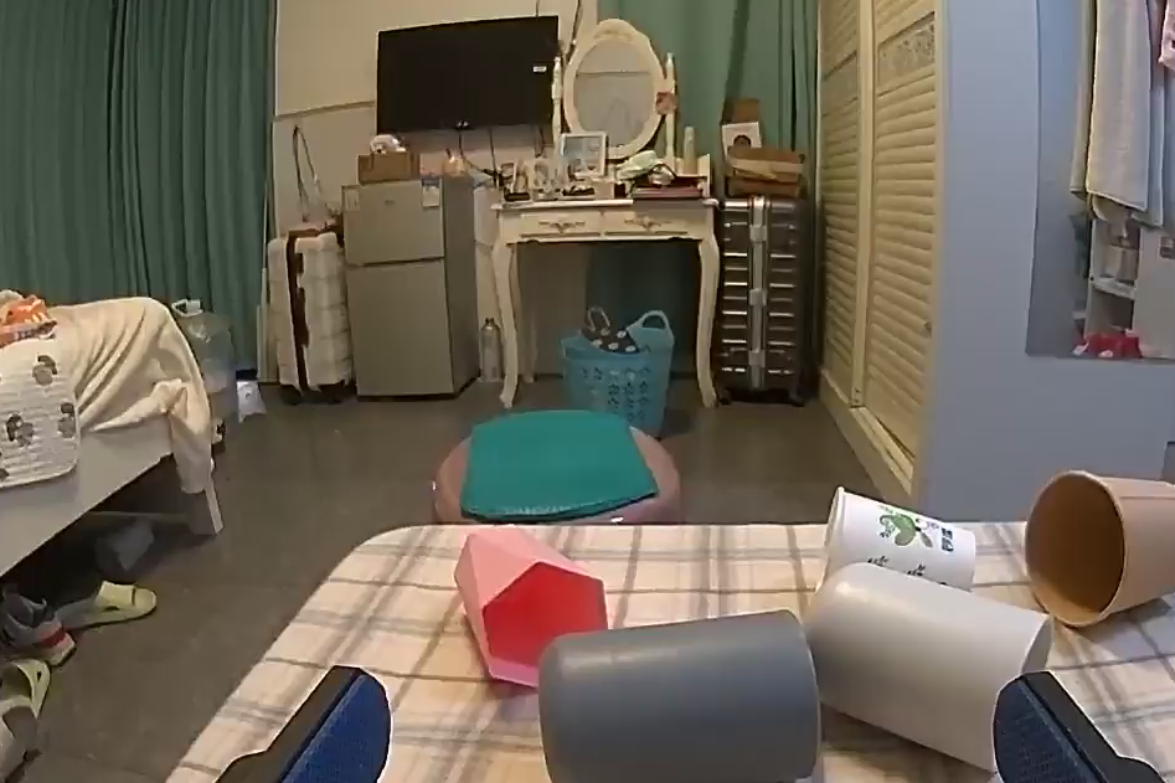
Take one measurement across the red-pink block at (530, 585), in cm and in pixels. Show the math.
Actual span ≈ 5.5 cm
Edge pixels: (474, 633), (564, 557)
Apparent span = sqrt((564 - 474)^2 + (633 - 557)^2) = 118 px
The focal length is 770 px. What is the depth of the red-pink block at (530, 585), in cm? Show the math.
Distance from the camera = focal length * actual span / apparent span = 770 * 5.5 / 118 = 35.9 cm
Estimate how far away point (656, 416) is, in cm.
224.1
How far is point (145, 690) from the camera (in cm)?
103.7
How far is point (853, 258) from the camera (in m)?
2.212
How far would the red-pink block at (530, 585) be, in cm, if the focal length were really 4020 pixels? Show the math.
Distance from the camera = focal length * actual span / apparent span = 4020 * 5.5 / 118 = 187.4 cm
